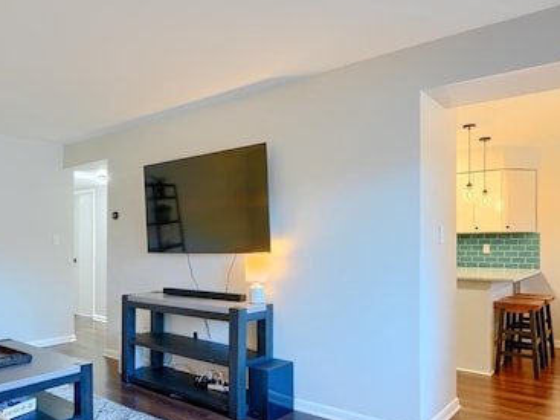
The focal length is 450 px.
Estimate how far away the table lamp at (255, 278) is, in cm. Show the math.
Edge pixels: (257, 253), (257, 304)
Physical span ~ 36.8 cm
Span in pixels = 304 - 253 = 51 px
Distance = focal length * physical span / span in pixels = 450 * 36.8 / 51 = 324.7 cm
